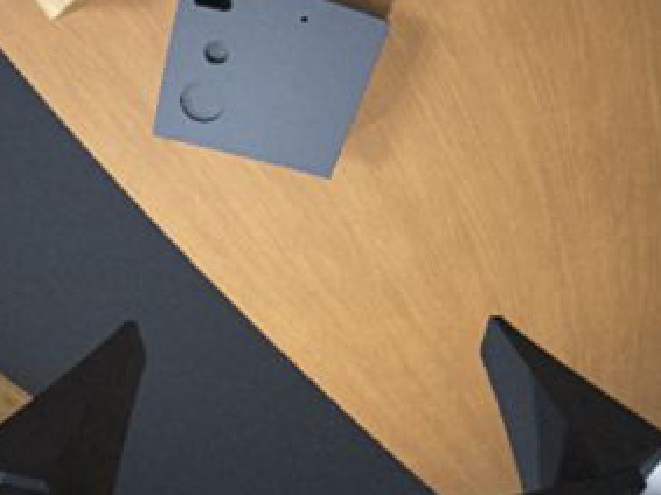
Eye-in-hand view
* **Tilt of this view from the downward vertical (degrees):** 38
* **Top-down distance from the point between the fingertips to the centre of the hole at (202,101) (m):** 0.06
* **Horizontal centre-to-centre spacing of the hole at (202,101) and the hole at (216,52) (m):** 0.04
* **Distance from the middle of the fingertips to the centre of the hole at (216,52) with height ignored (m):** 0.06
